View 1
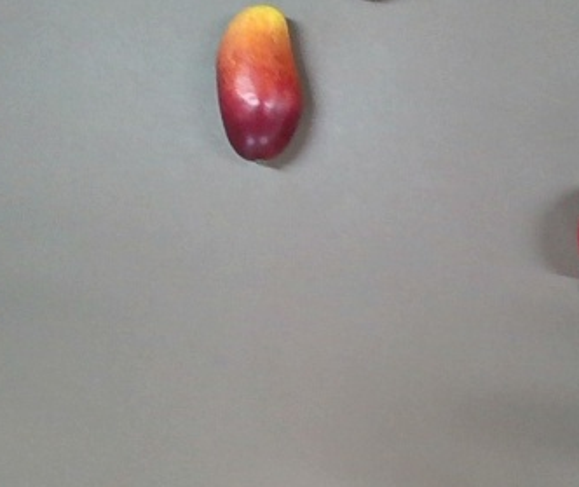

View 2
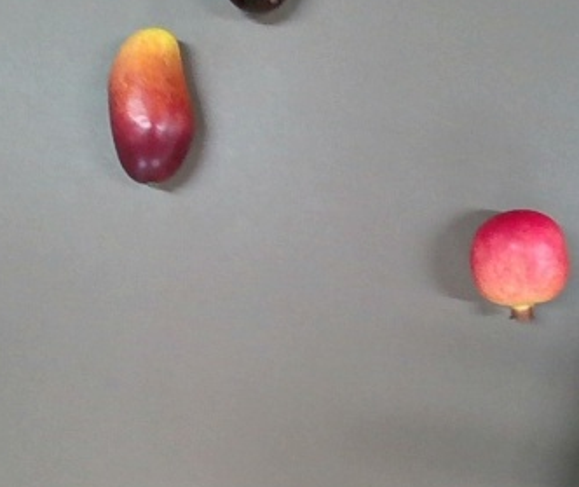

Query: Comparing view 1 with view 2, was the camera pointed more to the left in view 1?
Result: yes
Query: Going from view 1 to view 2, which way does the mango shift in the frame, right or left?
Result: left
